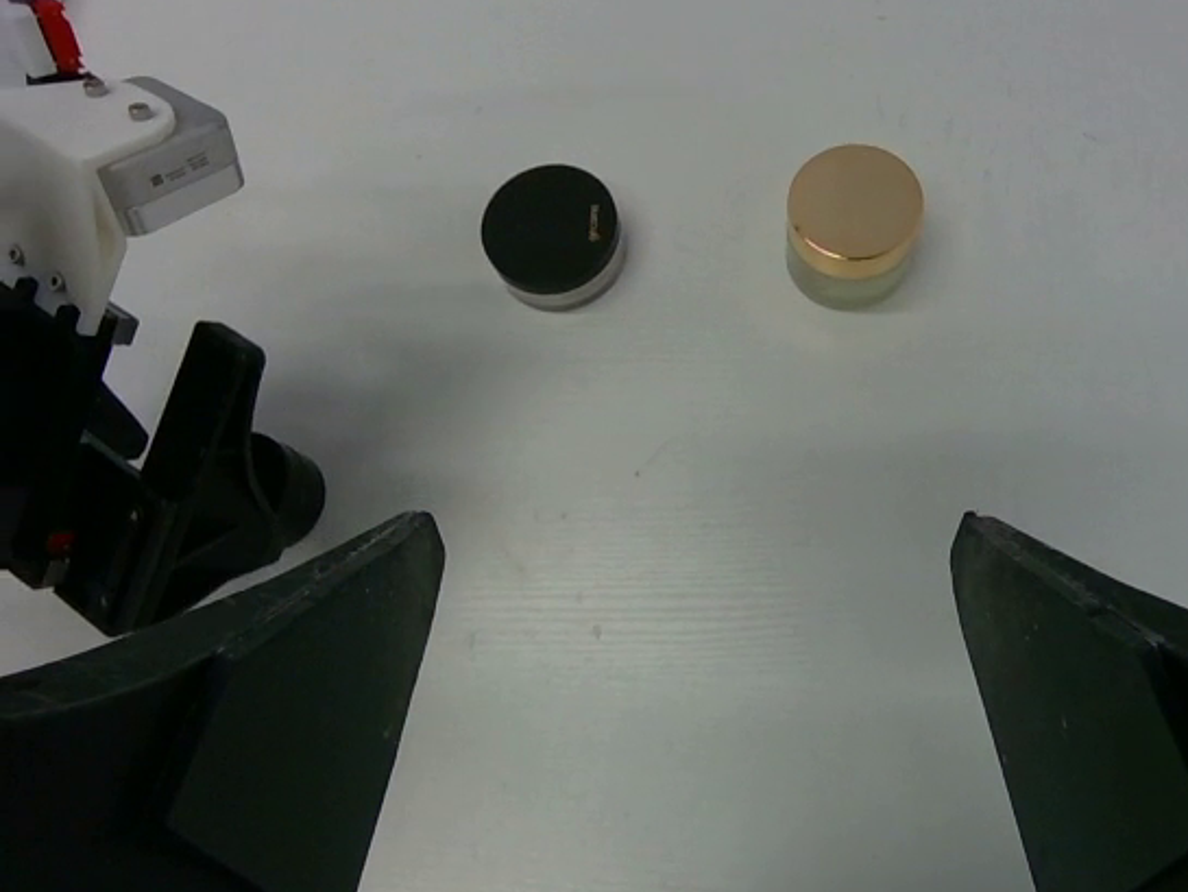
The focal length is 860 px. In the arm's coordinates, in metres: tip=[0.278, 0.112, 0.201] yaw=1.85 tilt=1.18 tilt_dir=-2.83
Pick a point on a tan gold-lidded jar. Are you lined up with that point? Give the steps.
Tan gold-lidded jar: at (851, 221)
Where the gripper would land if lowered straight down: (739, 629)
Gap right in the image ≈ 0.049 m
Gap up in the image ≈ 0.154 m
Image right, in the arm's axes = (cos(yaw), sin(yaw)) = (cos(1.85), sin(1.85)) = (-0.276, 0.961)
Image up, in the arm's axes = (-sin(yaw), cos(yaw)) = (-0.961, -0.276)
Move = gap right × image right + gap up × image up = 0.049 × (-0.276, 0.961) + 0.154 × (-0.961, -0.276) = (-0.162, 0.005) m
New position = tip + move = (0.278, 0.112) + (-0.162, 0.005) = (0.116, 0.117) m
Length of the move = √((-0.162)² + 0.005²) = 0.162 m
Lined up (within 0.02 m)? 0.162 ≥ 0.02, so no
